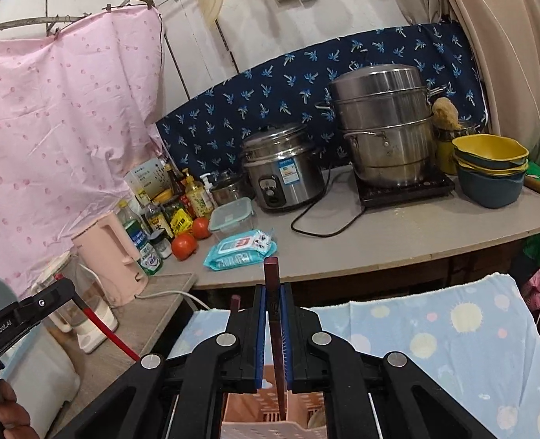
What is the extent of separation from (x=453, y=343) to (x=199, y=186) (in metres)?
0.971

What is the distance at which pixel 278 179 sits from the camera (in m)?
0.729

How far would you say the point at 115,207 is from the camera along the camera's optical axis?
82.3cm

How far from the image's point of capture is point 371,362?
0.212 feet

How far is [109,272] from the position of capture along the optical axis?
53.8cm

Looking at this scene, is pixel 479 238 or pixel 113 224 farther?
pixel 113 224

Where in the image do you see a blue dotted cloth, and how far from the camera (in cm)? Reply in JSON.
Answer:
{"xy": [449, 344], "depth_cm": 25.1}

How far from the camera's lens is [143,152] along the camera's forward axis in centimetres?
100.5

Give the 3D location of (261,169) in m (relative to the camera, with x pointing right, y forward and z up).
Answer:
(-0.026, 0.737, 0.155)

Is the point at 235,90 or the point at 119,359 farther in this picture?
the point at 235,90

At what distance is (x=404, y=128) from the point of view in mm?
491

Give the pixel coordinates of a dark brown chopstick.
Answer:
(277, 341)

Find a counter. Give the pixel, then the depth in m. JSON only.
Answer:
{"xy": [370, 242], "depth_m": 0.507}

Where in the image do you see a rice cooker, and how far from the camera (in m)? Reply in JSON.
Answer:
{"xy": [286, 168], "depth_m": 0.718}

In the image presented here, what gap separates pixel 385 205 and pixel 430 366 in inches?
18.09

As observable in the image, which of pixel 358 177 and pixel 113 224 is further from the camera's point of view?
pixel 358 177

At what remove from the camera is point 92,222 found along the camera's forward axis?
511 mm

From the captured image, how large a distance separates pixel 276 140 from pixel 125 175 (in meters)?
0.695

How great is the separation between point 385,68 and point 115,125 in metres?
0.984

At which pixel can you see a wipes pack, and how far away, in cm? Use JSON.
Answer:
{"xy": [239, 252], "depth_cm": 59.9}

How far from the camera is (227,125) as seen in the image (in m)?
0.989

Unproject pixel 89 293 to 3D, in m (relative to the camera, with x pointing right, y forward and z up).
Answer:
(-0.479, 0.490, -0.189)

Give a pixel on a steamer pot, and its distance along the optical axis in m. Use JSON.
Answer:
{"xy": [386, 120], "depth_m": 0.500}
